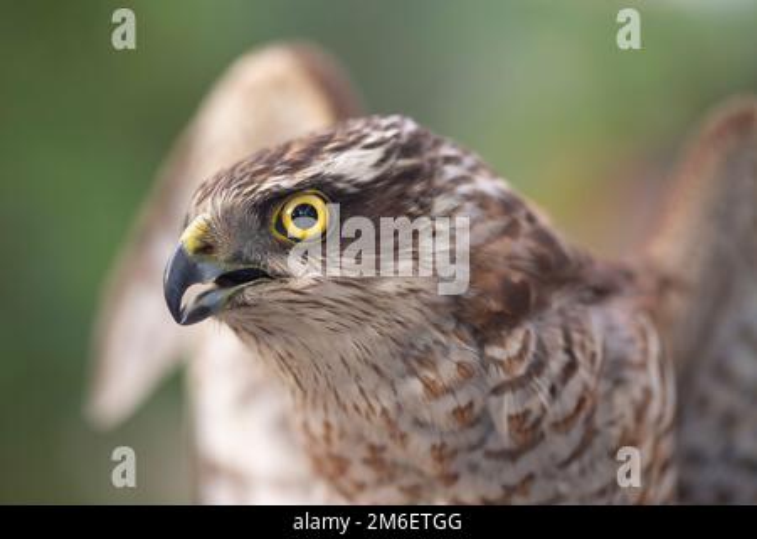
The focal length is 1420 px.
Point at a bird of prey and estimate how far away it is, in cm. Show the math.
Position in the image: (419, 344)
Opposite edges: (121, 263), (752, 369)
Span in pixels = sqrt((752 - 121)**2 + (369 - 263)**2) = 640 px
Physical span ~ 12.5 cm
Distance from the camera = focal length * physical span / span in pixels = 1420 * 12.5 / 640 = 27.7 cm
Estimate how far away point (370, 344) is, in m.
0.258
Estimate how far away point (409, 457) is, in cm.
27.3
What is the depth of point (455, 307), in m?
0.259
